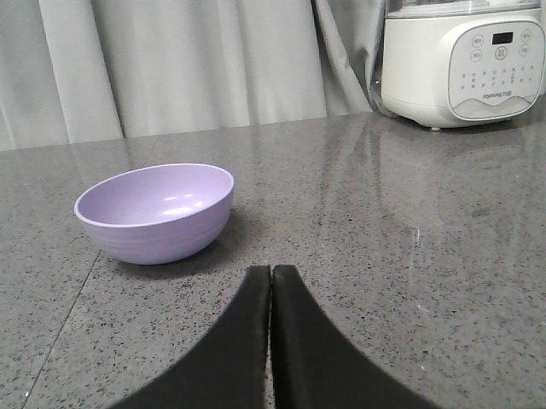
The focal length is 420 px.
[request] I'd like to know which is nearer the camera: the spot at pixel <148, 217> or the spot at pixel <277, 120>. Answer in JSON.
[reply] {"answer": "spot at pixel <148, 217>"}
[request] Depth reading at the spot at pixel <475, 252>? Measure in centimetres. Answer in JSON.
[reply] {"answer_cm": 34.7}
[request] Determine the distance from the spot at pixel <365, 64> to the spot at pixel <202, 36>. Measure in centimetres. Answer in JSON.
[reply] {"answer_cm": 30.9}
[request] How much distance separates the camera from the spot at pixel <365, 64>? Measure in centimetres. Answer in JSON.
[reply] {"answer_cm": 81.4}
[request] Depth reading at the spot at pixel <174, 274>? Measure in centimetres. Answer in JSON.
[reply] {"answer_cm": 35.1}
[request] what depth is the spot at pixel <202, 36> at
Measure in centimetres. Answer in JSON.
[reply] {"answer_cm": 74.0}
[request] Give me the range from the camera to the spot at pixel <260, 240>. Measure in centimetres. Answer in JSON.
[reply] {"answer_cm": 39.2}
